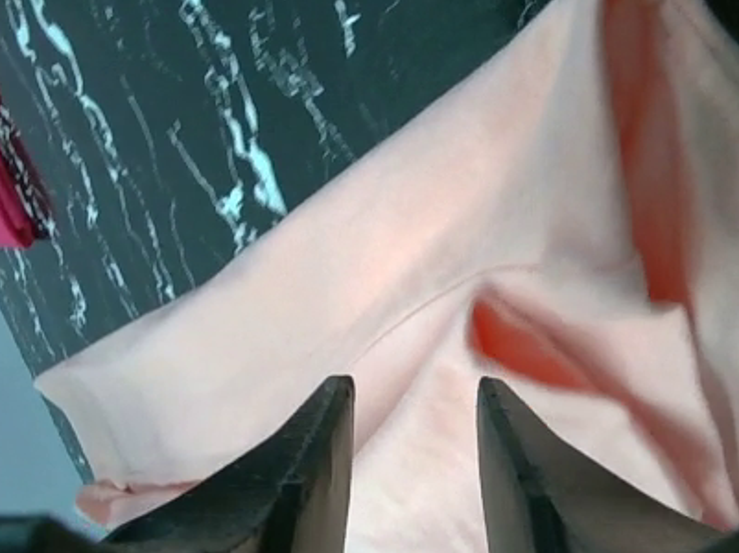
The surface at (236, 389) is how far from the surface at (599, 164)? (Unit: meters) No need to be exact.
Just about 0.26 m.
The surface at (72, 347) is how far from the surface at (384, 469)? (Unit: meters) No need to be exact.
Just about 0.41 m.
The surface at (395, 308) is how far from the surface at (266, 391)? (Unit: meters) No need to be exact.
Just about 0.13 m.
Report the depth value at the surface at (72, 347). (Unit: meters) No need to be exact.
I'd estimate 0.59 m.
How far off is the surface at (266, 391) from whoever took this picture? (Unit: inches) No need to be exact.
14 in from the camera.
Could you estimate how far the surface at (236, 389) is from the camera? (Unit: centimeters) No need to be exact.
It's roughly 38 cm from the lens.
